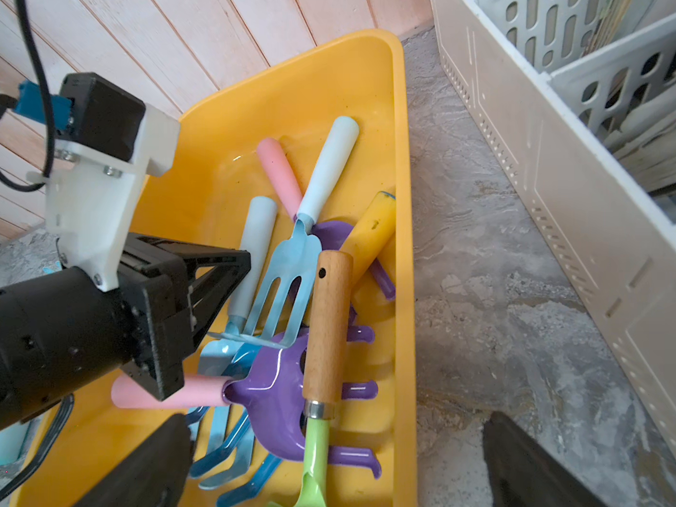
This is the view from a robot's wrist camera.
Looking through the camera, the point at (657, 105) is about 0.122 meters away.
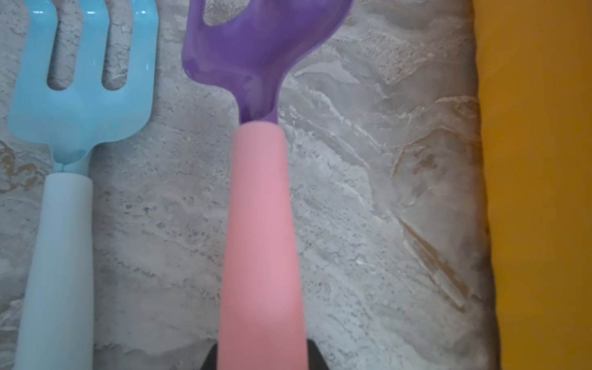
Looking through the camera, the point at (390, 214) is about 0.149 meters away.
